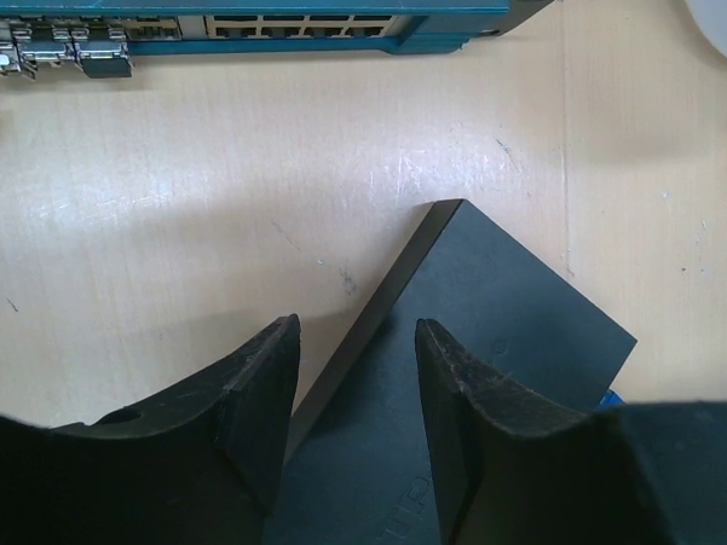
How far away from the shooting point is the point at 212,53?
6.33 inches

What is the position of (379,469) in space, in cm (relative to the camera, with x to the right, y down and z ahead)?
(0.6, 7.0, 16.6)

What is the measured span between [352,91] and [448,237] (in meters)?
0.07

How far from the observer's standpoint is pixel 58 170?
0.15 meters

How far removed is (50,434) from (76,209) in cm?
13.6

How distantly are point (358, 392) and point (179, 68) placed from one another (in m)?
0.12

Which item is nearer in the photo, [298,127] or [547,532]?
[547,532]

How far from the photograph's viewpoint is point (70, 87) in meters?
0.15

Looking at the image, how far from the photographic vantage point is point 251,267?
0.17 m

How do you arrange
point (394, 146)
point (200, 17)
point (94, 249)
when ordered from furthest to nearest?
point (394, 146)
point (94, 249)
point (200, 17)

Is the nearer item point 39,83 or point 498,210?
point 39,83

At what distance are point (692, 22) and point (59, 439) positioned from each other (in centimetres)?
27.3

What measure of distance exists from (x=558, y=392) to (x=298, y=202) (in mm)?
124

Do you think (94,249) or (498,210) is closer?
(94,249)

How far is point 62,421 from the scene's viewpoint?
0.16m

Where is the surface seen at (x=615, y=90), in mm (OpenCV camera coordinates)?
(110, -80, 202)

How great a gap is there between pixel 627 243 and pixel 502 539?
0.19m

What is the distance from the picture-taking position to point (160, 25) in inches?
5.42

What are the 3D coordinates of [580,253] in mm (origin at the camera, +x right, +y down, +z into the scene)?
(96, -9, 207)

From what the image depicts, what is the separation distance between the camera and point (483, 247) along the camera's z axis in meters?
0.17

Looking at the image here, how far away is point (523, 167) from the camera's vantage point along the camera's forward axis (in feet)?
0.64

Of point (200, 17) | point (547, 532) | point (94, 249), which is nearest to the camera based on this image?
point (547, 532)

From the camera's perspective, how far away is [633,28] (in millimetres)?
201
